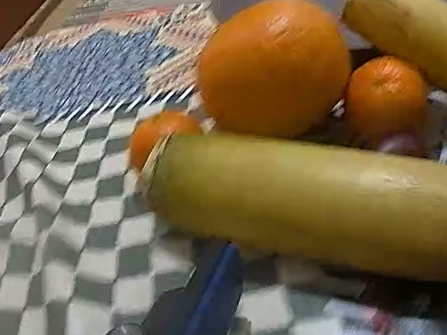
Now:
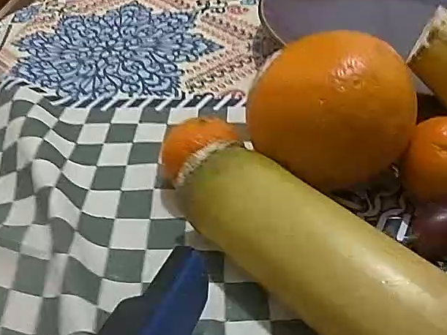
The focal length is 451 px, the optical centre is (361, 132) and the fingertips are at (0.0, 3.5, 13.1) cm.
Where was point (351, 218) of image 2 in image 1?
[314, 148]
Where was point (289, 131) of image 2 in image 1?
[230, 91]
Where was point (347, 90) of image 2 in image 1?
[273, 43]
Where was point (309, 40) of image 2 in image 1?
[241, 14]
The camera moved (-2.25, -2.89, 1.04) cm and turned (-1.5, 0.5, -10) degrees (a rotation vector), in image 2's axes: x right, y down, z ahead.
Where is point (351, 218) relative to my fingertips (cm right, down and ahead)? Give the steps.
Match in image 1: (314, 148)
Lens distortion: small
Corrected for the turn = (314, 148) rotated by (1.5, -0.5, 10) degrees = (309, 128)
Parallax in y = 128 − 218 = -90 px
Pixels from centre = 128 − 132 = -4 px
Depth = (focal length × move down − pixels from centre × move ahead) / parallax = (451 × (-2.89) − (-4) × 1.04) / (-90) = (-1303.39 − (-4.16)) / (-90) = -1299.23 / (-90) = 14.4 cm
Right of the camera = (x − centre x) × depth / focal length = (351 − 361) × 14.4 / 451 = -0.3 cm
Down from the camera = (y − centre y) × depth / focal length = (218 − 132) × 14.4 / 451 = 2.7 cm
From the fingertips = (right, down, depth) − fingertips = (-0.3, 2.7, 14.4) − (0.0, 3.5, 13.1) = (-0.3, -0.8, 1.3) cm
Between the fingers? maybe
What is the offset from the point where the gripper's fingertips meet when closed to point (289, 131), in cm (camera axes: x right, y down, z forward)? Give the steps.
Match in image 1: (230, 91)
Lens distortion: small
Corrected for the turn = (230, 91) rotated by (1.5, -0.5, 10) degrees = (235, 56)
Parallax in y = 56 − 131 = -75 px
Pixels from centre = 56 − 132 = -76 px
Depth = (focal length × move down − pixels from centre × move ahead) / parallax = (451 × (-2.89) − (-76) × 1.04) / (-75) = (-1303.39 − (-79.04)) / (-75) = -1224.35 / (-75) = 16.3 cm
Right of the camera = (x − centre x) × depth / focal length = (289 − 361) × 16.3 / 451 = -2.6 cm
Down from the camera = (y − centre y) × depth / focal length = (131 − 132) × 16.3 / 451 = 0.0 cm
From the fingertips = (right, down, depth) − fingertips = (-2.6, 0.0, 16.3) − (0.0, 3.5, 13.1) = (-2.6, -3.5, 3.2) cm
Between the fingers? no
